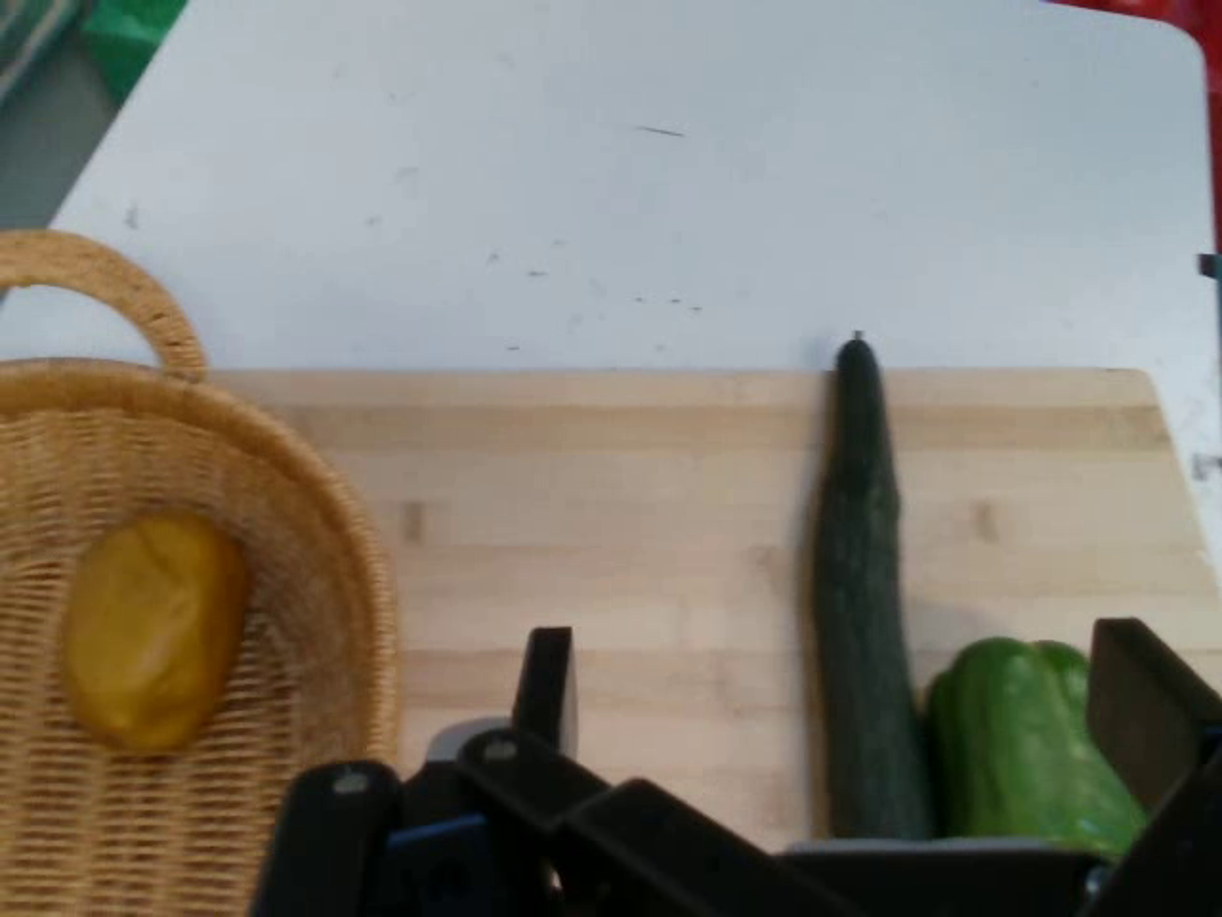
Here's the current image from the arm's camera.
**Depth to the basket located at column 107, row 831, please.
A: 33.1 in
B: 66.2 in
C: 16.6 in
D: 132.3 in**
C: 16.6 in

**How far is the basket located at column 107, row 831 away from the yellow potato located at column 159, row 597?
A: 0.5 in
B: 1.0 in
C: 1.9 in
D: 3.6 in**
D: 3.6 in

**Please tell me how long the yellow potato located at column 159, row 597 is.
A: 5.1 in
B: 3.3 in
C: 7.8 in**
B: 3.3 in

